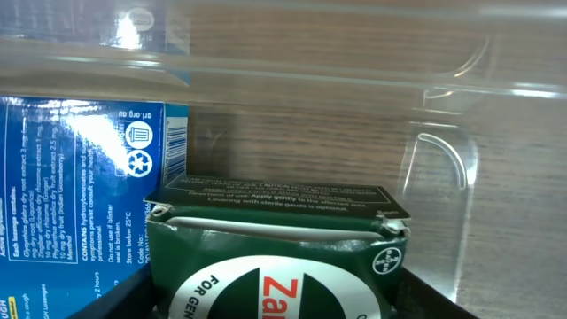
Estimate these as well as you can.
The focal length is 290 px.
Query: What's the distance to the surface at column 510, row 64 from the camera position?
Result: About 122 mm
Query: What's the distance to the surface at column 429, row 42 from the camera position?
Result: About 121 mm
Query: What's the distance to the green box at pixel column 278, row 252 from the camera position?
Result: About 67 mm
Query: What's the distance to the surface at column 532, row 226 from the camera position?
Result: About 129 mm
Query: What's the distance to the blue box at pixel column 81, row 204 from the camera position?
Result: About 96 mm
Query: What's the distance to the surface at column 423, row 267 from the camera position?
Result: About 133 mm
